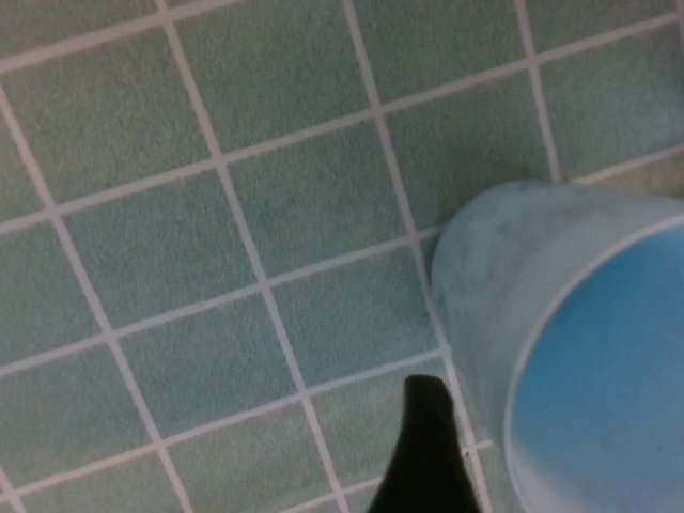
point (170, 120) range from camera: 181 mm
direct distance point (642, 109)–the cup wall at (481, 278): 90 mm
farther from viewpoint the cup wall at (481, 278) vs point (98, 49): point (98, 49)
